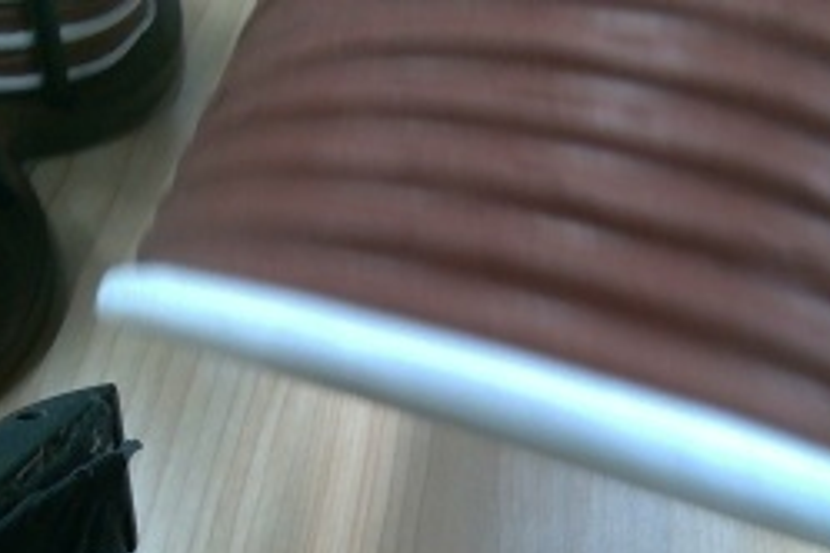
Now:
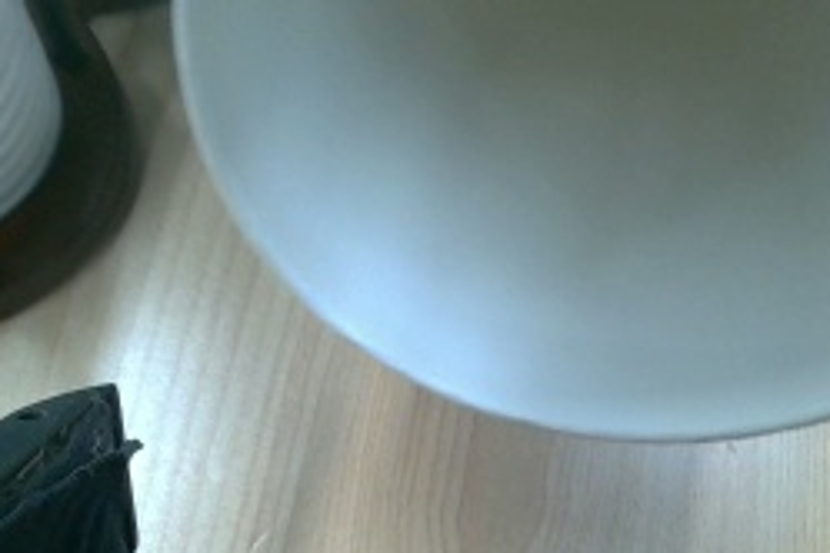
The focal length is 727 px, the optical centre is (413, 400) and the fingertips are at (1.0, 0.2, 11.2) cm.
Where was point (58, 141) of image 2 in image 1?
out of view
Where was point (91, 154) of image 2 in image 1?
[10, 287]
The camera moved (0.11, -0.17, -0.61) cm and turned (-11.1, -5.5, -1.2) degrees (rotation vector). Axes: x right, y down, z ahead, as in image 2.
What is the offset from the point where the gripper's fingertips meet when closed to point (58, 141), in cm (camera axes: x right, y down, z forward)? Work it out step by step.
Match in image 1: out of view, so can't triangulate
Depth by eye ~ 18.2 cm
Right of the camera = (x - centre x) * depth / focal length = (58 - 413) * 18.2 / 727 = -8.9 cm
Down from the camera = (y - centre y) * depth / focal length = (141 - 400) * 18.2 / 727 = -6.5 cm
Offset = (right, down, depth) - fingertips = (-8.9, -6.5, 18.2) - (1.0, 0.2, 11.2) = (-9.9, -6.7, 7.0) cm
Is that point where the fingertips would close? no
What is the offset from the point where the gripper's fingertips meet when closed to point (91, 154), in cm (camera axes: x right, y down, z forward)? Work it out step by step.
Match in image 1: (10, 287)
Lens distortion: small
Without the rotation = (10, 287) rotated by (11.1, 5.5, 1.2) degrees = (83, 138)
Shift in y = 138 - 154 = -16 px
Pixels from centre = 138 - 400 = -262 px
Depth = (focal length * move down - pixels from centre * move ahead) / shift = (727 * (-0.17) - (-262) * (-0.61)) / (-16) = (-123.59 - 159.82) / (-16) = -283.41 / (-16) = 17.7 cm
Right of the camera = (x - centre x) * depth / focal length = (91 - 413) * 17.7 / 727 = -7.8 cm
Down from the camera = (y - centre y) * depth / focal length = (154 - 400) * 17.7 / 727 = -6.0 cm
Offset = (right, down, depth) - fingertips = (-7.8, -6.0, 17.7) - (1.0, 0.2, 11.2) = (-8.8, -6.2, 6.5) cm
Is that point where the fingertips would close? no
